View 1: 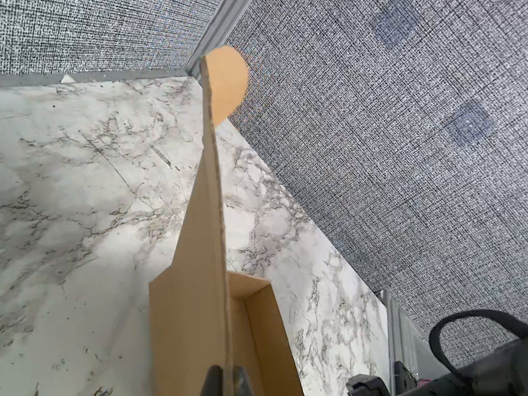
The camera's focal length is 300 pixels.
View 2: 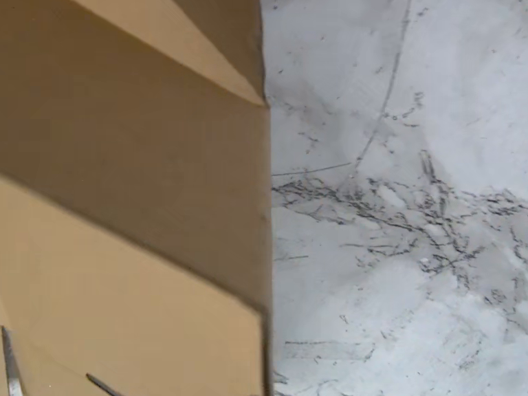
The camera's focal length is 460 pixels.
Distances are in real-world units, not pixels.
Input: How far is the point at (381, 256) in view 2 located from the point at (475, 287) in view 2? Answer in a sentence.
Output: I'd say 7.2 cm.
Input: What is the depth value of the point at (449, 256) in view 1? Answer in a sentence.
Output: It's 73.9 cm away.
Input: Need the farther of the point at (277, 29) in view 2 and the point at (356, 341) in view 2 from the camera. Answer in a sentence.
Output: The point at (356, 341) in view 2 is the farther one.
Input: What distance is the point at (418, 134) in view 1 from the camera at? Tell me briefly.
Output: Close to 67.2 cm.
